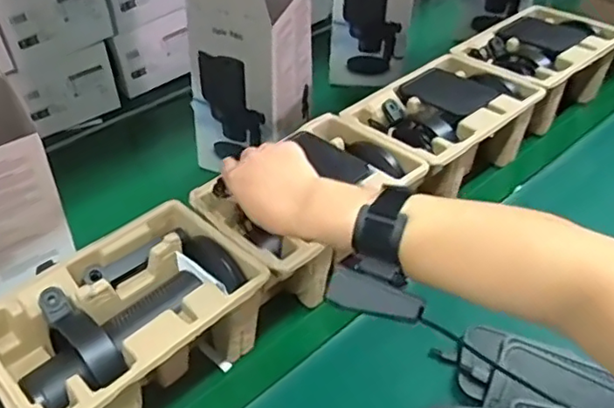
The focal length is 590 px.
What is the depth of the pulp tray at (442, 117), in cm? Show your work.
Opposite edges: (340, 116), (544, 91)
True size ≈ 26.3 cm
Size in the image = √((544 − 340)² + (116 − 91)²) = 206 px
Depth = focal length × true size / size in the image = 590 × 26.3 / 206 = 75.3 cm
